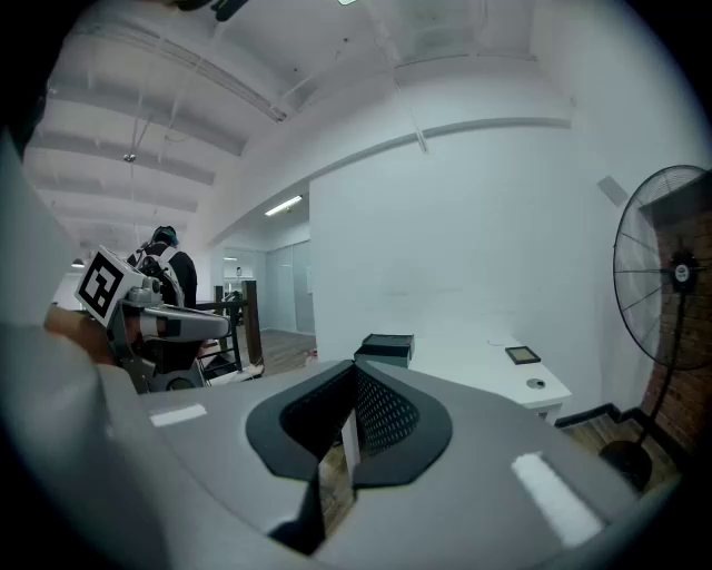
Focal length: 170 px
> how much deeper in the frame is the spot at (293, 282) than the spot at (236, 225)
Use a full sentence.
Relative to the spot at (236, 225), the spot at (293, 282) is further back by 1.80 metres.
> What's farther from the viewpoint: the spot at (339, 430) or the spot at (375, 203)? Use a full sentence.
Seen from the camera, of the spot at (339, 430) and the spot at (375, 203) the further one is the spot at (375, 203).
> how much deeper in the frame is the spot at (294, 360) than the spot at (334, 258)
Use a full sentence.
The front-to-back separation from the spot at (334, 258) back to the spot at (294, 360) is 1.08 metres.
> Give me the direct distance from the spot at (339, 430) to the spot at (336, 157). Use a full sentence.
Between the spot at (339, 430) and the spot at (336, 157), the distance is 1.60 metres.
